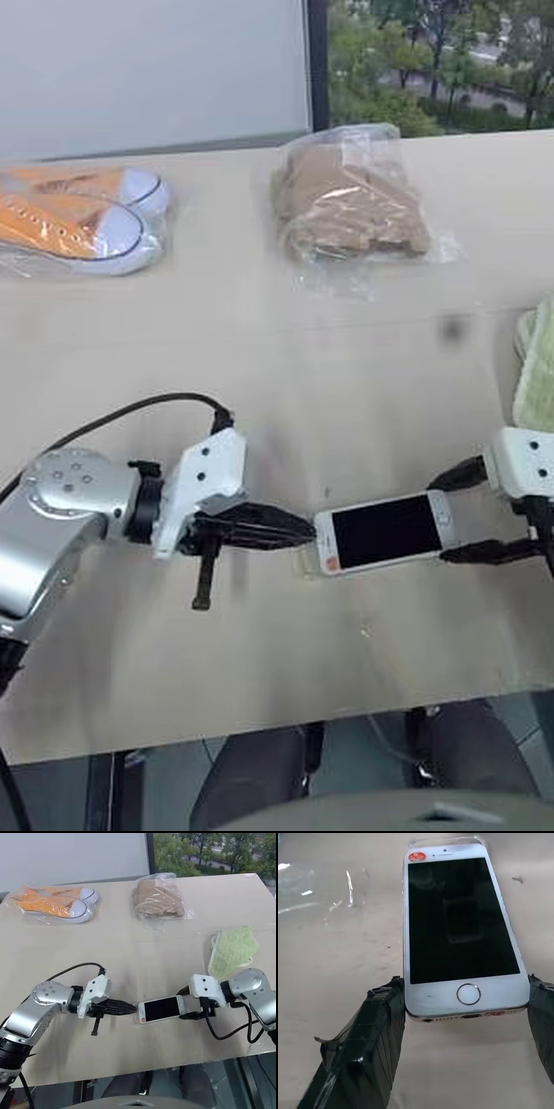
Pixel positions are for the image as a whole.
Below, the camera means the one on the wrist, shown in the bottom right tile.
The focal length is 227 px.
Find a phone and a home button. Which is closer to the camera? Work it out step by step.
Phone: at (462, 922), depth ≈ 11.8 cm
Home button: at (468, 993), depth ≈ 9.7 cm
Depths: 9.7 < 11.8
Answer: home button
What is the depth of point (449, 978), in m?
0.101
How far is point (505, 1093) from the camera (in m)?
0.099
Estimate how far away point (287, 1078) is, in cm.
10.7
